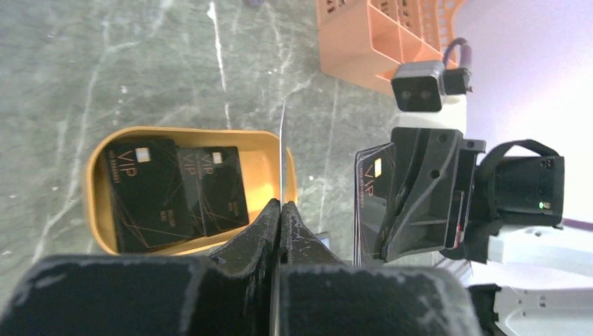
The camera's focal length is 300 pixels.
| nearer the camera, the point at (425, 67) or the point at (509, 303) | the point at (425, 67) |
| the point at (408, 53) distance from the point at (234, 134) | 35.9 centimeters |
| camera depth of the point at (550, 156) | 28.1 centimeters |
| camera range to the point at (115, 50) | 25.7 centimeters |
